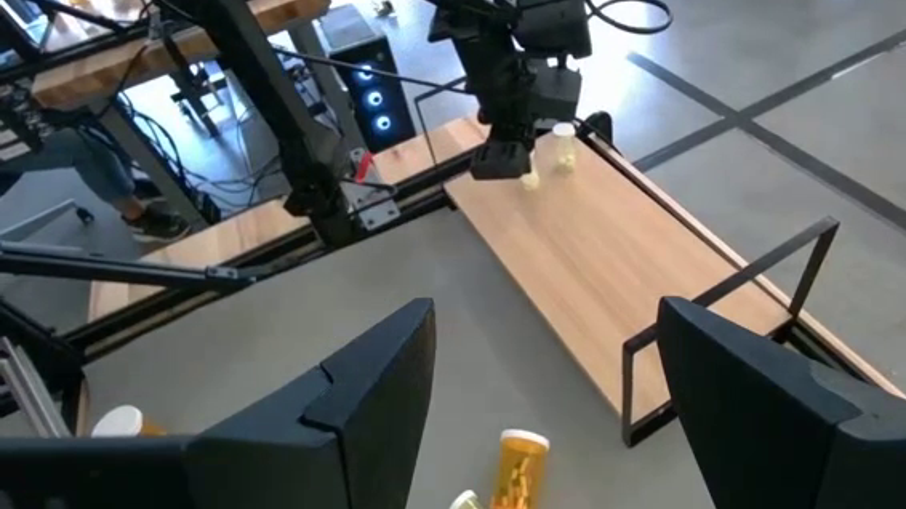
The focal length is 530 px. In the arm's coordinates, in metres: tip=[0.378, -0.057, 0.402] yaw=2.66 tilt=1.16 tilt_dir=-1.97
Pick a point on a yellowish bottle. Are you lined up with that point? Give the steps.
Yellowish bottle: pixel (524, 445)
Where the gripper would land if it went straight down: below the image
Offset right in the image ≈ -0.066 m
Offset up in the image ≈ 0.138 m
Image right, in the arm's axes = (cos(yaw), sin(yaw)) = (cos(2.66), sin(2.66)) = (-0.886, 0.463)
Image up, in the arm's axes = (-sin(yaw), cos(yaw)) = (-0.463, -0.886)
Move = offset right × image right + offset up × image up = -0.066 × (-0.886, 0.463) + 0.138 × (-0.463, -0.886) = (-0.005, -0.153) m
New position = tip + move = (0.378, -0.057) + (-0.005, -0.153) = (0.373, -0.210) m
Length of the move = √((-0.005)² + (-0.153)²) = 0.153 m
Lined up (within 0.02 m)? 0.153 ≥ 0.02, so no
